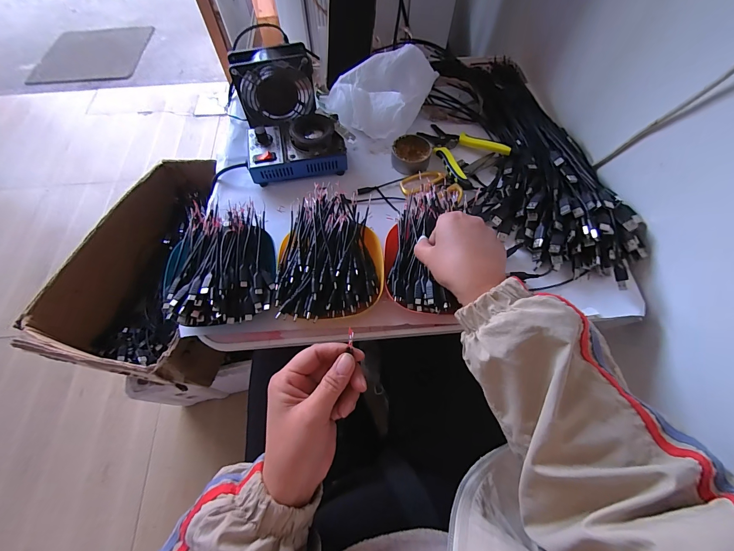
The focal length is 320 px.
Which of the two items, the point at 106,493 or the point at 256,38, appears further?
the point at 256,38

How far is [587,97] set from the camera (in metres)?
0.489

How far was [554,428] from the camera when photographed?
24.2 cm

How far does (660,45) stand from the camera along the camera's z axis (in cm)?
37.9

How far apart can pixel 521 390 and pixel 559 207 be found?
292 millimetres

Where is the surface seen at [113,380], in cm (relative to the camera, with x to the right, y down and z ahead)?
(-68.2, 28.2, 85.9)

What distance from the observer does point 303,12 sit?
0.630 metres

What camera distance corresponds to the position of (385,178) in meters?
0.520

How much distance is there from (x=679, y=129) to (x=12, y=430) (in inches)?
56.60

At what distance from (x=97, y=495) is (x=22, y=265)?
0.810m

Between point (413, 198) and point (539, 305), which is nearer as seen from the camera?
point (539, 305)

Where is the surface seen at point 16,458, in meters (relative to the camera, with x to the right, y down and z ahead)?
(-0.850, 0.443, 0.775)

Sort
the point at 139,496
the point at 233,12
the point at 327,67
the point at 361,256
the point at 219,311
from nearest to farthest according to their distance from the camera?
the point at 219,311 < the point at 361,256 < the point at 327,67 < the point at 139,496 < the point at 233,12

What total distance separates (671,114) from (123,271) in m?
0.954

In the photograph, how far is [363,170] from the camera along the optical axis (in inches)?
20.85

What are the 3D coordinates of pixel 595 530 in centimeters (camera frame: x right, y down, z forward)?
(15.5, 17.3, 21.7)

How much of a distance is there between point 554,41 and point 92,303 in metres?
0.991

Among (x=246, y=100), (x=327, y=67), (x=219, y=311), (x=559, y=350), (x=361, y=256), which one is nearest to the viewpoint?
(x=559, y=350)

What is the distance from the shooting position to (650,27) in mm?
388

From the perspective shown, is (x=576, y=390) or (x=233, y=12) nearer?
(x=576, y=390)

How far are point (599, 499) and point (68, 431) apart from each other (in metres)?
1.110

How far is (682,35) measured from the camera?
0.357 metres

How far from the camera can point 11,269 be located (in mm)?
1050
